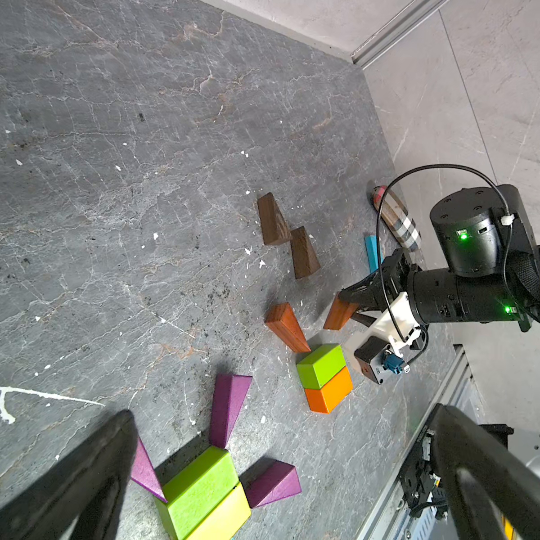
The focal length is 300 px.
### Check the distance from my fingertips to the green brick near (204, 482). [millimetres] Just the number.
209

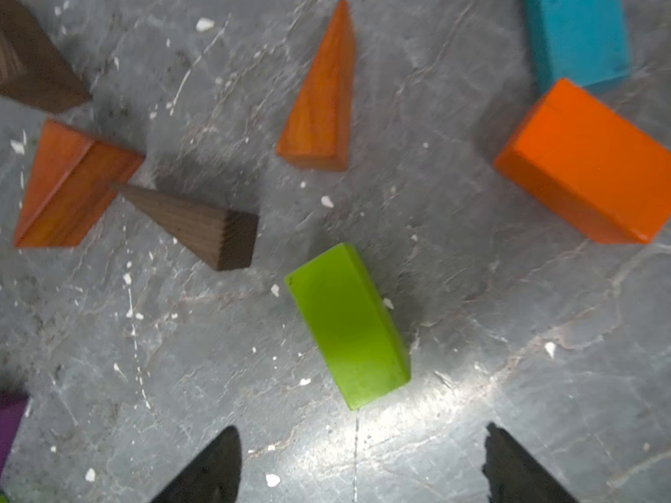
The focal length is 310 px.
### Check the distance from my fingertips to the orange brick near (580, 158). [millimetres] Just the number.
120

